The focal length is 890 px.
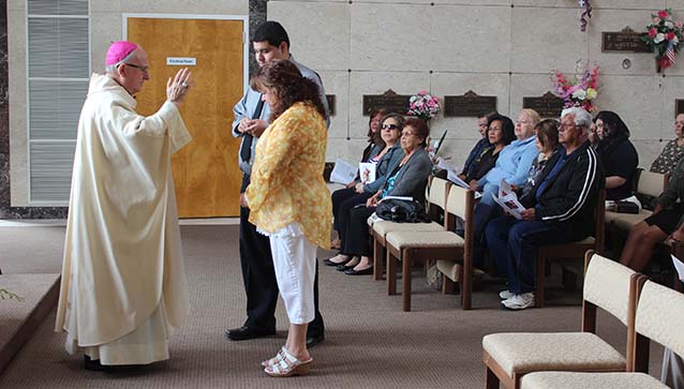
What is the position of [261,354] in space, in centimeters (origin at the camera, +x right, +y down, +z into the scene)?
(-42, 83, 465)

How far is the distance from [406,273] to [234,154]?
4332mm

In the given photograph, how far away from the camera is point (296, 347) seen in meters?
4.25

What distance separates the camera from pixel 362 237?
23.2 ft

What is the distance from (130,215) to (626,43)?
7338 millimetres

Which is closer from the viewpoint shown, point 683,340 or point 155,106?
point 683,340

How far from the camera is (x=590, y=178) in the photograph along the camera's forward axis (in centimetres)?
580

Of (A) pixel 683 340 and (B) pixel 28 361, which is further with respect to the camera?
(B) pixel 28 361

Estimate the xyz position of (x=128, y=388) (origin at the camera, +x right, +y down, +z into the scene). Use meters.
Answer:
(-0.98, 0.89, 4.09)

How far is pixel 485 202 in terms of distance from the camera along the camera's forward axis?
6777 millimetres

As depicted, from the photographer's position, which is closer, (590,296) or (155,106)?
(590,296)

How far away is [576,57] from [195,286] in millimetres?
5550

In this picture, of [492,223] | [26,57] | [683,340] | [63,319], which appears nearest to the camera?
[683,340]

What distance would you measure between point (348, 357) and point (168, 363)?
3.00 ft

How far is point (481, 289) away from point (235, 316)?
6.27 ft

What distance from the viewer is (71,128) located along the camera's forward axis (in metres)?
9.45

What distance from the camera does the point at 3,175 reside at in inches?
371

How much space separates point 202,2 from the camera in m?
9.47

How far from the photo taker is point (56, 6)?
9.34 m

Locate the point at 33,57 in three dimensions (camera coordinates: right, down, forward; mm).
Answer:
(-3224, -1435, 9359)

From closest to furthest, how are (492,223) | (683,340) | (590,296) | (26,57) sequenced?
(683,340) → (590,296) → (492,223) → (26,57)

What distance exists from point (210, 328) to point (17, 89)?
208 inches

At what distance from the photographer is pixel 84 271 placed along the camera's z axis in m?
4.14
